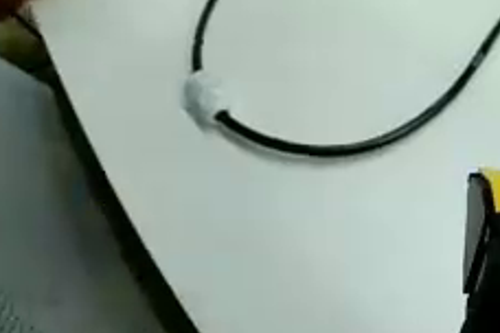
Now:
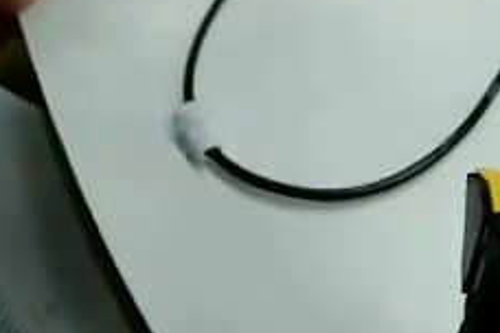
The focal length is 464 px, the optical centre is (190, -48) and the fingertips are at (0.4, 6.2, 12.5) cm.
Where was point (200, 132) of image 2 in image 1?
[210, 98]
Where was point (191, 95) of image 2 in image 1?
[200, 65]
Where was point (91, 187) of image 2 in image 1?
[104, 155]
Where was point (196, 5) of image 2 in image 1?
out of view
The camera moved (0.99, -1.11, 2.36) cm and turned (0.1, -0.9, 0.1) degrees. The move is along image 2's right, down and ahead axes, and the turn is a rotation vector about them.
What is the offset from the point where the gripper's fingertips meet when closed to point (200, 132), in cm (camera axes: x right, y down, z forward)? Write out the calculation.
Same point in image 1: (210, 98)
Lens distortion: too large to triangulate
Depth ≈ 24.3 cm
Right of the camera ≈ 0.6 cm
Down from the camera ≈ 10.0 cm
Offset = (right, down, depth) − fingertips = (0.6, 10.0, 24.3) − (0.4, 6.2, 12.5) = (0.2, 3.8, 11.8) cm
Is that point where the fingertips would close? no
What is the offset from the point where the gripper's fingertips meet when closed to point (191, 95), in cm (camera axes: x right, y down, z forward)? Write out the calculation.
Same point in image 1: (200, 65)
Lens distortion: small
Corrected for the turn = (200, 65) rotated by (-0.1, 0.9, -0.1) degrees = (207, 66)
Parallax in y = 66 − 95 = -29 px
Pixels from centre = 66 − (-48) = 114 px
Depth = (focal length × move down − pixels from centre × move ahead) ÷ parallax = (464 × (-1.11) − 114 × 2.36) ÷ (-29) = (-515.04 − 269.04) ÷ (-29) = -784.08 ÷ (-29) = 27.0 cm
Right of the camera ≈ 0.1 cm
Down from the camera ≈ 8.6 cm
Offset = (right, down, depth) − fingertips = (0.1, 8.6, 27.0) − (0.4, 6.2, 12.5) = (-0.3, 2.4, 14.5) cm
Is that point where the fingertips would close? no
